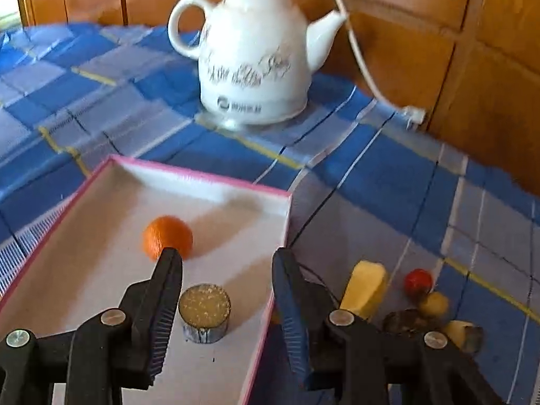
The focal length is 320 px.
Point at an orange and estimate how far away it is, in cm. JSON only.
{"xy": [167, 230], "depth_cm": 23.8}
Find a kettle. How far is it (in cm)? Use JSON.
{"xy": [258, 53], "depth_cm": 33.9}
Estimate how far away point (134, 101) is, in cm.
44.0
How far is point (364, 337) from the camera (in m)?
0.066
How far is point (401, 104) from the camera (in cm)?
44.7
